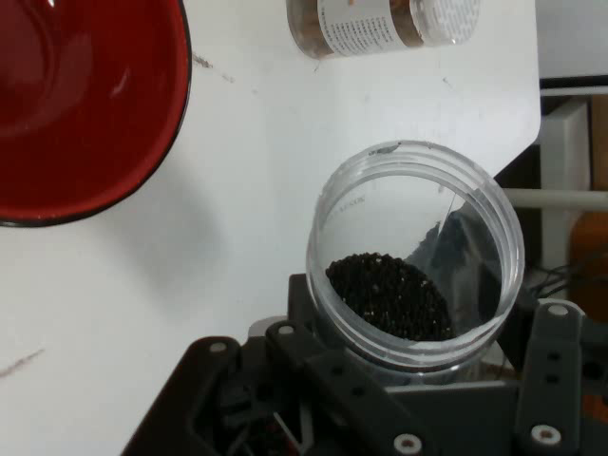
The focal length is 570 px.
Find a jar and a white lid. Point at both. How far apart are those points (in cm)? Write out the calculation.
Jar: at (328, 28), depth ≈ 40.0 cm
White lid: at (444, 21), depth ≈ 35.6 cm
Gap in the image plane ≈ 7.0 cm
Depth gap = 40.0 − 35.6 = 4.4 cm
Distance = √(gap in the image plane² + depth gap²) = √(7.0² + 4.4²) = 8.3 cm
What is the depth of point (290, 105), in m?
0.430
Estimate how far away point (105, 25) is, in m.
0.287
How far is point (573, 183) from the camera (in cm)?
125.2
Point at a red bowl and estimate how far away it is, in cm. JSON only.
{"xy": [96, 71], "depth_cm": 29.4}
